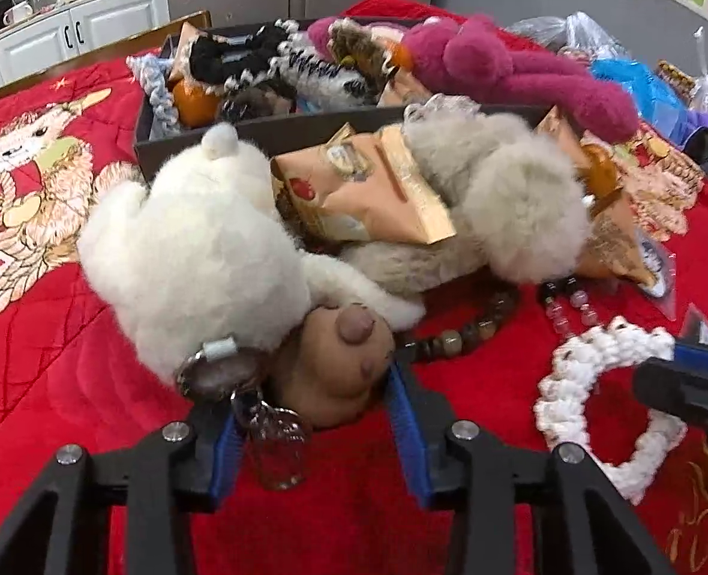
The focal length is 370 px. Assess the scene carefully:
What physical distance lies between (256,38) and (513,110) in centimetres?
16.8

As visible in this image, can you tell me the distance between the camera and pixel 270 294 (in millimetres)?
90

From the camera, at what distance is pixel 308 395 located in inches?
4.02

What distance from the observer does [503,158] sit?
0.359ft

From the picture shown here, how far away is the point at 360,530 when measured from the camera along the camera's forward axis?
96 millimetres

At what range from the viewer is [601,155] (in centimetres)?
20.2

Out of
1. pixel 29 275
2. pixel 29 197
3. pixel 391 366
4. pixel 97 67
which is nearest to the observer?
pixel 391 366

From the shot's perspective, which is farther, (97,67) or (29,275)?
(97,67)

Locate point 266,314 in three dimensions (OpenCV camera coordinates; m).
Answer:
(-0.022, 0.007, 0.090)

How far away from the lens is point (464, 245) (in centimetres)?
11.9

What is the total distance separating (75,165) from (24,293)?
10.2 cm

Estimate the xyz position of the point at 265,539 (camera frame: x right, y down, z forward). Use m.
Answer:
(-0.025, 0.078, 0.092)

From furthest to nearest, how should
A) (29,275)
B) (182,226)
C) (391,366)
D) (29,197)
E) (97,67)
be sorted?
(97,67)
(29,197)
(29,275)
(391,366)
(182,226)

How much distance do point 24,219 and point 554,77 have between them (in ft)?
1.163

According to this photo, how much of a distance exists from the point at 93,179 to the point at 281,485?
19.8 cm

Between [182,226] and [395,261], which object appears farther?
[395,261]

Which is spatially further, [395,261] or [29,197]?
[29,197]

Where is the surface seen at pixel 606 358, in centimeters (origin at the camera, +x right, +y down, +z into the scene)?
(9.6, 2.8, 11.5)

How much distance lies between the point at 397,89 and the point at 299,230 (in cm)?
11.9

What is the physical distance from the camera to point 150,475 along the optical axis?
5.9cm

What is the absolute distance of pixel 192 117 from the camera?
0.188 m

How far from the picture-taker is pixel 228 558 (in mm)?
86

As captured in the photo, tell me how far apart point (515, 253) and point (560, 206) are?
0.077 feet
